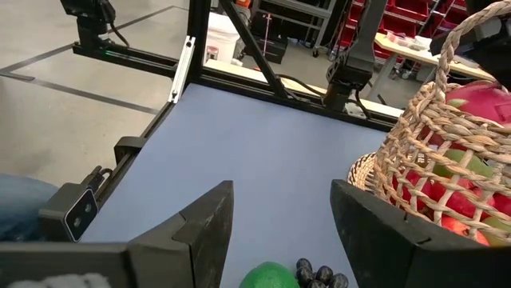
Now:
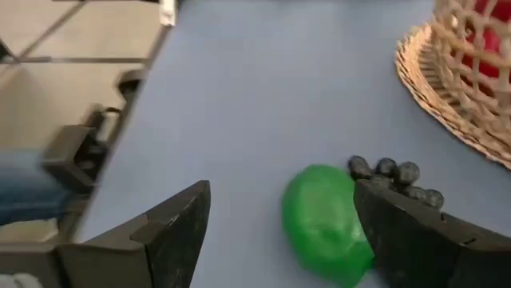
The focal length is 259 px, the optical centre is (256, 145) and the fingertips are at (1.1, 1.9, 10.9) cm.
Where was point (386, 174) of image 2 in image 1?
[323, 281]
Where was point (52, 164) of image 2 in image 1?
[47, 217]
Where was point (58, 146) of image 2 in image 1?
[57, 201]
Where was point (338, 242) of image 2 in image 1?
out of view
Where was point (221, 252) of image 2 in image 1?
out of view
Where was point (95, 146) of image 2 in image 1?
[88, 205]
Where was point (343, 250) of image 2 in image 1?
out of view
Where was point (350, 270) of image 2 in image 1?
out of view
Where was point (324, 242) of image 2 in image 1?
out of view
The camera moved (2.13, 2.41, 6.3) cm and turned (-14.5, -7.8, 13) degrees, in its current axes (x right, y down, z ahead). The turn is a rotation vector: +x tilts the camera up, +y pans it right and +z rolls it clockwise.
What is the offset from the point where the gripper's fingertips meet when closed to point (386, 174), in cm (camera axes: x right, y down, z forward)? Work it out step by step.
Same point in image 1: (323, 281)
Lens distortion: small
With the camera's turn undone = (323, 281) rotated by (14.5, 7.8, -13) degrees = (376, 190)
Shift in y = 190 - 174 = 16 px
Pixels from centre = 190 - 145 = 45 px
Depth = (focal length * move down - pixels from centre * move ahead) / shift = (259 * 2.41 - 45 * 6.3) / 16 = (624.19 - 283.5) / 16 = 340.69 / 16 = 21.3 cm
Right of the camera ~ 10.9 cm
Down from the camera ~ 2.4 cm
Offset = (right, down, depth) - fingertips = (10.9, 2.4, 21.3) - (1.1, 1.9, 10.9) = (9.8, 0.5, 10.4) cm
Between the fingers? no
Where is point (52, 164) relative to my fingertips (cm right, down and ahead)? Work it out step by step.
Same point in image 1: (47, 217)
Lens distortion: small
With the camera's turn undone = (47, 217) rotated by (14.5, 7.8, -13) degrees = (120, 182)
Shift in x = 120 - 52 = 68 px
Pixels from centre = 120 - 256 = -136 px
Depth = (focal length * move right - pixels from centre * move ahead) / shift = (259 * 2.13 - (-136) * 6.3) / 68 = (551.67 - (-856.8)) / 68 = 1408.47 / 68 = 20.7 cm
Right of the camera ~ -16.5 cm
Down from the camera ~ 1.6 cm
Offset = (right, down, depth) - fingertips = (-16.5, 1.6, 20.7) - (1.1, 1.9, 10.9) = (-17.6, -0.3, 9.8) cm
Between the fingers? no
